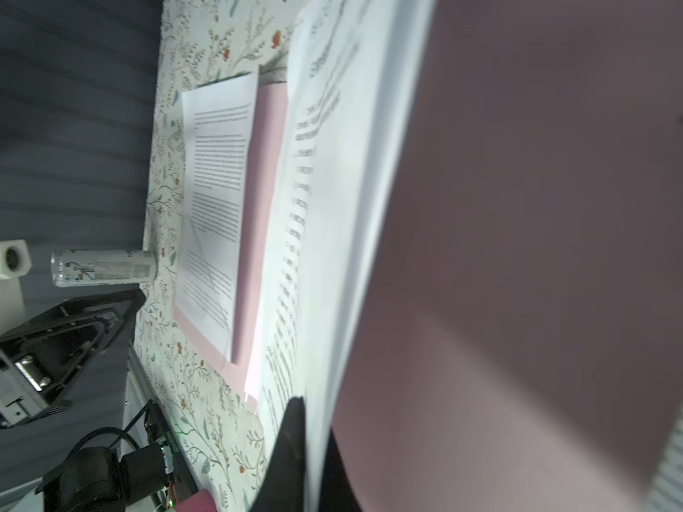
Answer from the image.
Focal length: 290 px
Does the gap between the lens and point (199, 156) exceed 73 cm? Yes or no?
no
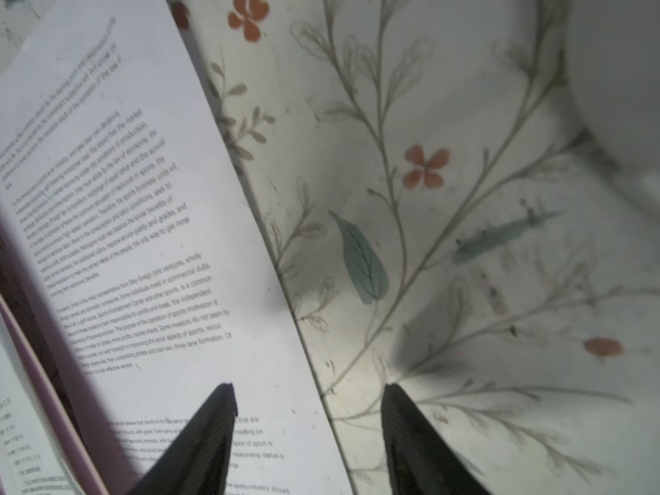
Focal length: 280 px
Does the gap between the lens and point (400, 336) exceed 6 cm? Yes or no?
yes
